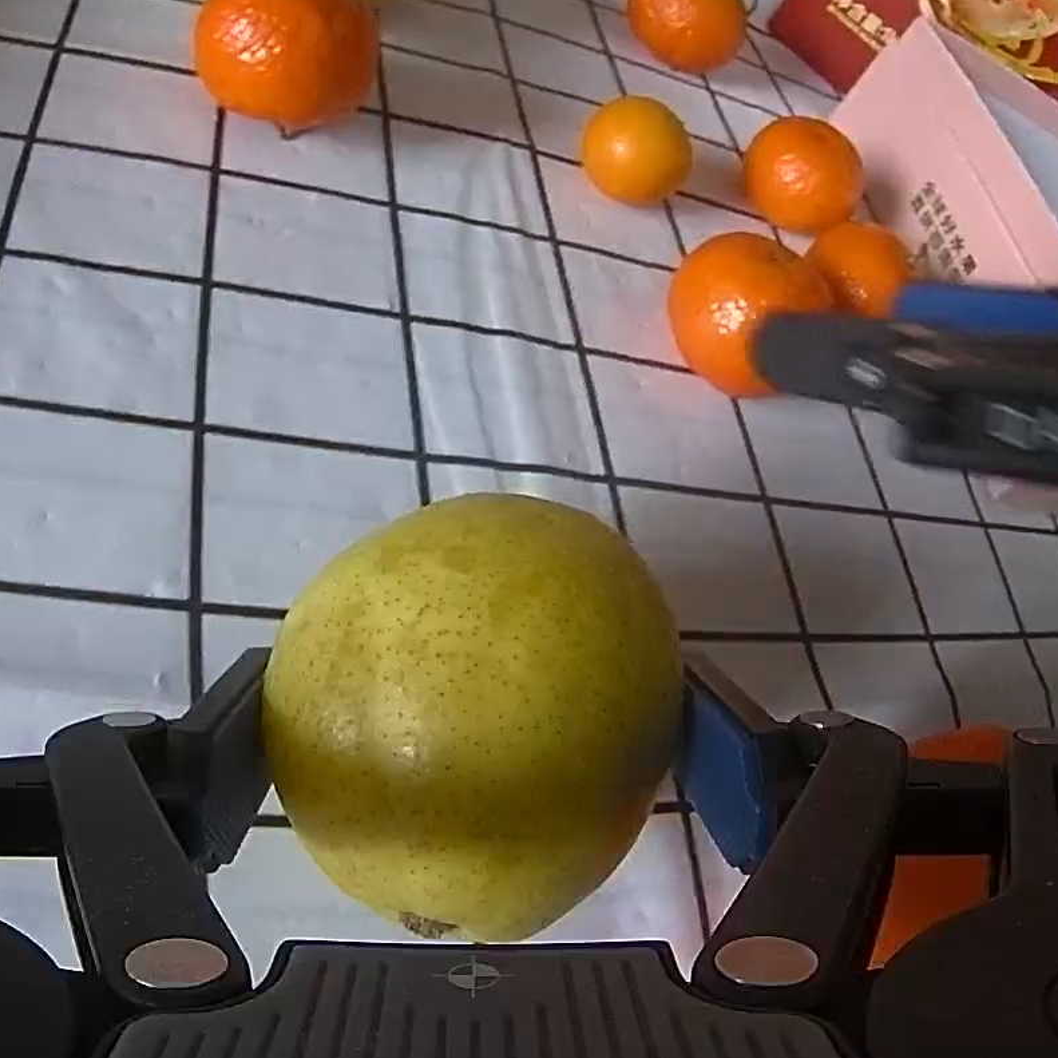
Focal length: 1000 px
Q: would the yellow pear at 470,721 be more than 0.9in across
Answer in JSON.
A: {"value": true}
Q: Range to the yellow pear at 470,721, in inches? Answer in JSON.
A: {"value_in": 4.3}
